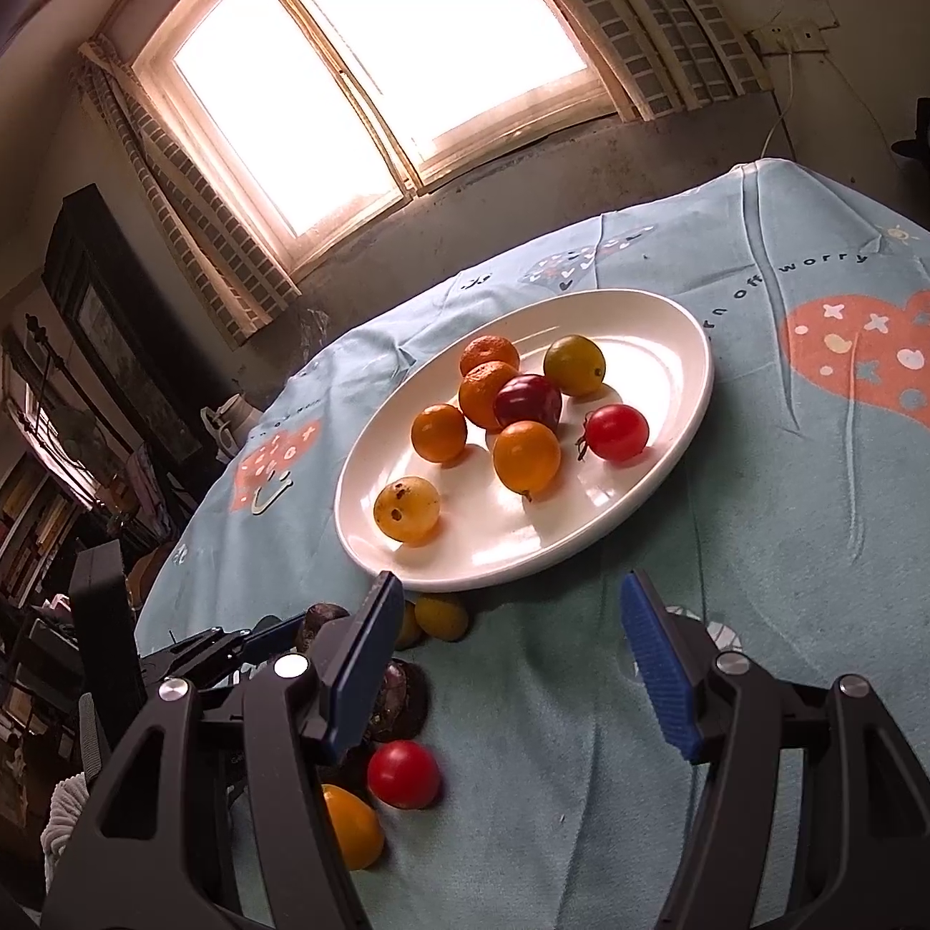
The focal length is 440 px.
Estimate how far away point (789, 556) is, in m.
0.140
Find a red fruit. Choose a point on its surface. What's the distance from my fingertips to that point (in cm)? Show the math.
Where the fingertips would meet: pixel (518, 588), depth ≈ 12.9 cm
Red fruit: pixel (530, 395), depth ≈ 24.6 cm
Ahead = object depth - fingertip depth = 24.6 - 12.9 = 11.7 cm
Right of the fingertips ≈ 0.7 cm
Down from the fingertips ≈ -7.7 cm
Distance = √(ahead² + right² + down²) = √(11.7² + 0.7² + (-7.7)²) = 14.0 cm
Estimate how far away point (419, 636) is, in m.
0.211
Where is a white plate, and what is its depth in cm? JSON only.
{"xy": [494, 537], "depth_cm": 22.9}
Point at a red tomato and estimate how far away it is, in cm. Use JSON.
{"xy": [403, 776], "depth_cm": 13.6}
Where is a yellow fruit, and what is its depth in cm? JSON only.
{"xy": [443, 618], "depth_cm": 19.6}
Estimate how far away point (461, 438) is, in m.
0.284
